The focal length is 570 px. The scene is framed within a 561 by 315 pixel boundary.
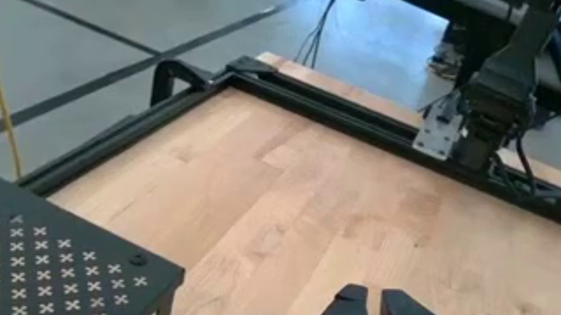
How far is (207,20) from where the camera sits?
12.117ft

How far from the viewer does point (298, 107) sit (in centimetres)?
83.3

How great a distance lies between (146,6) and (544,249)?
334.5 centimetres

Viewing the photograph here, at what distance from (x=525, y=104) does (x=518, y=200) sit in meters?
0.13

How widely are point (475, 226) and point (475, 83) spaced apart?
18.4 centimetres

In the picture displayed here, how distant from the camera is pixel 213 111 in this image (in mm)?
774

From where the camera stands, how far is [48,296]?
0.895ft

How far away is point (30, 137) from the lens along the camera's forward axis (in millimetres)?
2182

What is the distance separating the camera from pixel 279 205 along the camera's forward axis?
2.045ft

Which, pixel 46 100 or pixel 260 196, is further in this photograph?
pixel 46 100

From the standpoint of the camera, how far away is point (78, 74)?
269.7 cm

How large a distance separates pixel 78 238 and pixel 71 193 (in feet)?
0.87

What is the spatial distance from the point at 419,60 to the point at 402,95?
0.70 m

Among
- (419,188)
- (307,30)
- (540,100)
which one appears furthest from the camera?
(307,30)

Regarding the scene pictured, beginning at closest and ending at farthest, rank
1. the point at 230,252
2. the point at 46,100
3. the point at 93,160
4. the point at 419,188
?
1. the point at 230,252
2. the point at 93,160
3. the point at 419,188
4. the point at 46,100

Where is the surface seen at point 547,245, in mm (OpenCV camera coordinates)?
(334, 110, 680)

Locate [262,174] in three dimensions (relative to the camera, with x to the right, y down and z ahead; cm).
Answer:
(-2.0, 2.1, 66.9)

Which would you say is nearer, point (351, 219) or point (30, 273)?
point (30, 273)

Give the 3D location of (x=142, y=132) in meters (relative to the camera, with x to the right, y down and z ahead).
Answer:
(-0.158, -0.028, 0.673)

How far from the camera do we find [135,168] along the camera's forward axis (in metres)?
0.62

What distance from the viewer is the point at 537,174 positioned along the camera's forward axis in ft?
2.69

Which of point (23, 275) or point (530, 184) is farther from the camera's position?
point (530, 184)

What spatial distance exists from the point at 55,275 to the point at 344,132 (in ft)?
1.88
